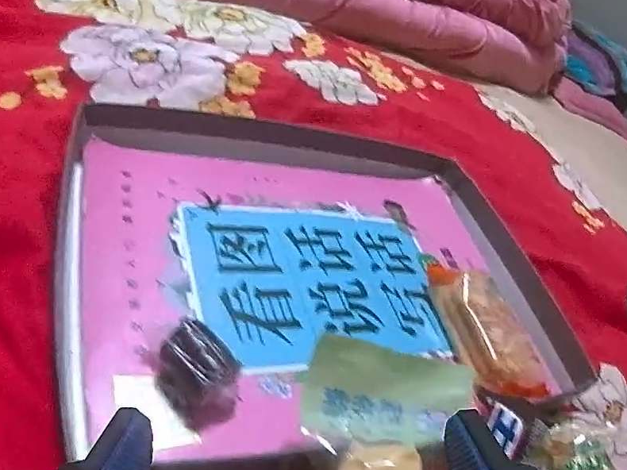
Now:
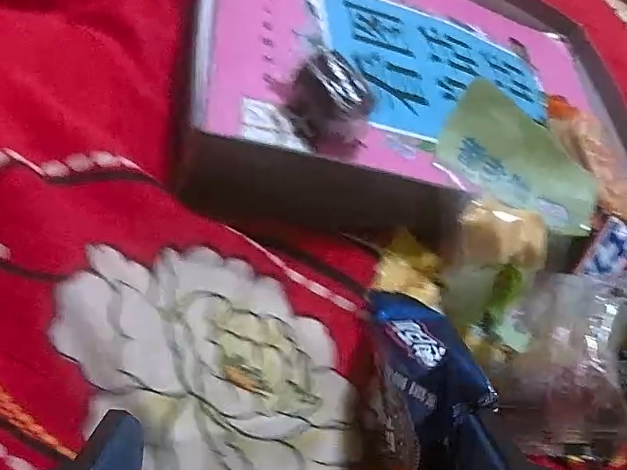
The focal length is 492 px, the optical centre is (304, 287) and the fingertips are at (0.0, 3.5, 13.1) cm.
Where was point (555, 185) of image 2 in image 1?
[429, 393]
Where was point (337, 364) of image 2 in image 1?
out of view
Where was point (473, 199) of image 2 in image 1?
[343, 454]
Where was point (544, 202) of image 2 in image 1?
[420, 416]
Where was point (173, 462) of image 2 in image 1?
out of view
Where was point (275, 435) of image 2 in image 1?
out of view
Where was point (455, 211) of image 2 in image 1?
[330, 465]
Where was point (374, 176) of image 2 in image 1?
[242, 462]
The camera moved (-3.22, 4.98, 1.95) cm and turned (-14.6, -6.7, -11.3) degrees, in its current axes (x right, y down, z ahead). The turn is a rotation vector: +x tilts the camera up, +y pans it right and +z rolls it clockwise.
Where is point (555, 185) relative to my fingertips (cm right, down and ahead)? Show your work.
In image 1: (429, 393)
Lens distortion: too large to triangulate
Estimated depth: about 18.1 cm
Right of the camera: about 10.4 cm
Down from the camera: about -4.2 cm
Offset = (right, down, depth) - fingertips = (10.4, -4.2, 18.1) - (0.0, 3.5, 13.1) = (10.4, -7.7, 5.0) cm
Would the fingertips close on that exact spot? no
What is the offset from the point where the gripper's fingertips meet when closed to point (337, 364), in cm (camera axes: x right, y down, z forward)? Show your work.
In image 1: out of view, so can't triangulate
Estimated depth: about 15.3 cm
Right of the camera = (x - centre x) * depth / focal length = (337 - 304) * 15.3 / 492 = 1.0 cm
Down from the camera = (y - centre y) * depth / focal length = (364 - 287) * 15.3 / 492 = 2.4 cm
Offset = (right, down, depth) - fingertips = (1.0, 2.4, 15.3) - (0.0, 3.5, 13.1) = (1.0, -1.1, 2.2) cm
Would the fingertips close on that exact spot? no
